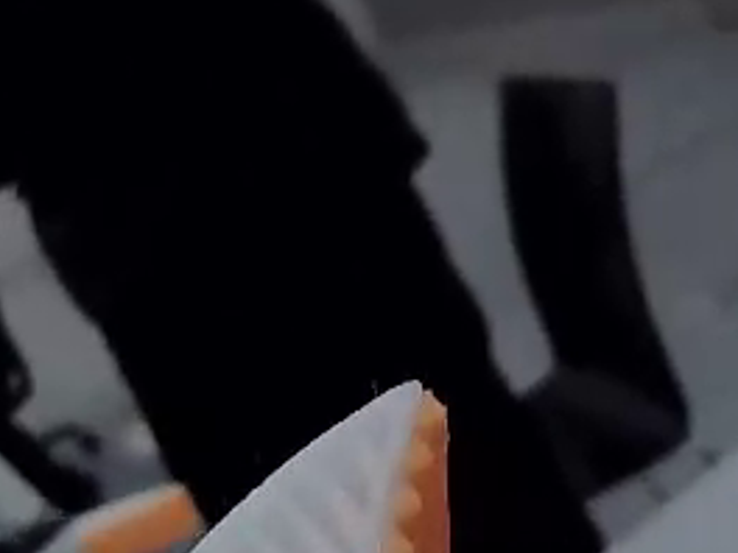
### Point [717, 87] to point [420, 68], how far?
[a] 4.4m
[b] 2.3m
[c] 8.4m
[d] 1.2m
[b] 2.3m

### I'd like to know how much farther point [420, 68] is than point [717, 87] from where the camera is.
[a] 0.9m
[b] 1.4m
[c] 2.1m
[c] 2.1m

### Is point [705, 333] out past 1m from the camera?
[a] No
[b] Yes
[b] Yes

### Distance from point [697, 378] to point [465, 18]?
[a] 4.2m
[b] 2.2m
[a] 4.2m

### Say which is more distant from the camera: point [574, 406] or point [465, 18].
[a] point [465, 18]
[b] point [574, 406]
[a] point [465, 18]

